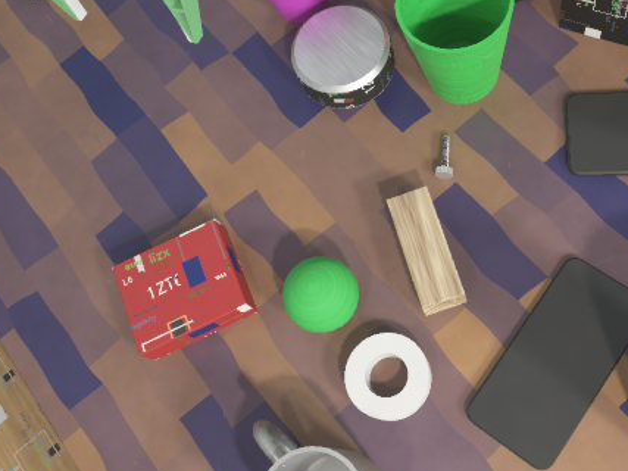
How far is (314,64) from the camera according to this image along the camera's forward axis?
1.966ft

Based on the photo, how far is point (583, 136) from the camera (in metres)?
0.548

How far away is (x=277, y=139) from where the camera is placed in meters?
0.626

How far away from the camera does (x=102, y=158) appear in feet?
2.181

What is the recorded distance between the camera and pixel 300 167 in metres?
0.612

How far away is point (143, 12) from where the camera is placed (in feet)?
2.315

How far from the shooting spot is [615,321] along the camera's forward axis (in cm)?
49.9

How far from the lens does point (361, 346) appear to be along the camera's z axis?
1.745ft
